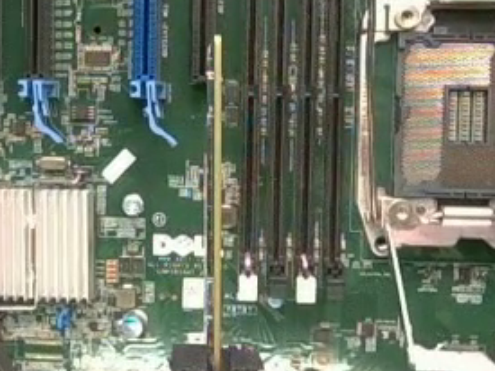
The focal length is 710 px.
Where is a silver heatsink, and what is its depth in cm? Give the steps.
Position in the image: (31, 231)
Edges: (32, 190), (32, 303)
Size in pixels = 303 − 190 = 113 px
Real size ≈ 4.3 cm
Depth = focal length × real size ÷ size in pixels = 710 × 4.3 ÷ 113 = 27.0 cm
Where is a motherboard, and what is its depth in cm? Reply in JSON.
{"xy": [306, 98], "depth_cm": 25.7}
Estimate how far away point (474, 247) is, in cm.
25.8
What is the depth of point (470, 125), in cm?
25.5
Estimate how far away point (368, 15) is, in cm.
25.5
